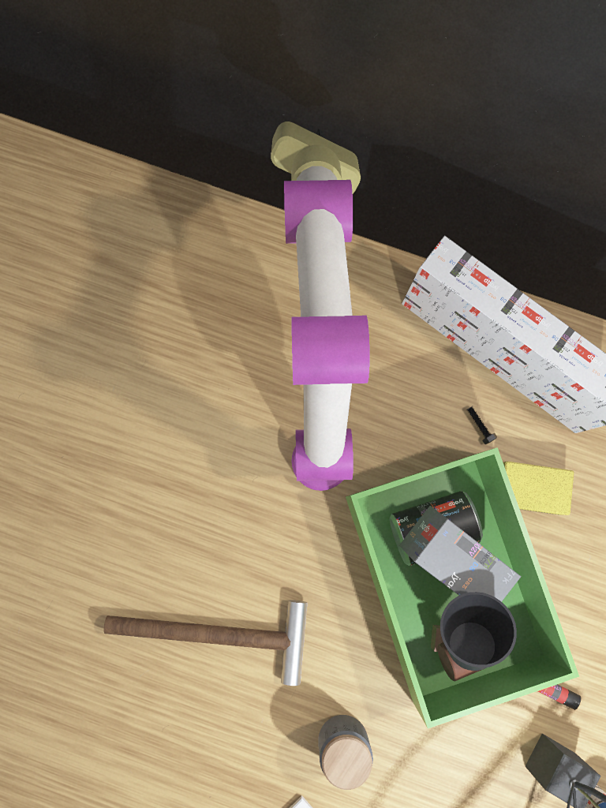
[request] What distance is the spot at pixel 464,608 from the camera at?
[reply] 37.9 inches
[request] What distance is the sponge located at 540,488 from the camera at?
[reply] 42.1 inches
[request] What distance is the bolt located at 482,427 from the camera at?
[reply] 43.5 inches
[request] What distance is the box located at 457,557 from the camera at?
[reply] 37.7 inches
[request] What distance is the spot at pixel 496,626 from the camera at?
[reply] 37.9 inches
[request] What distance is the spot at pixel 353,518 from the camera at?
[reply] 42.9 inches
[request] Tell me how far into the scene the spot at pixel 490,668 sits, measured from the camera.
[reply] 42.2 inches
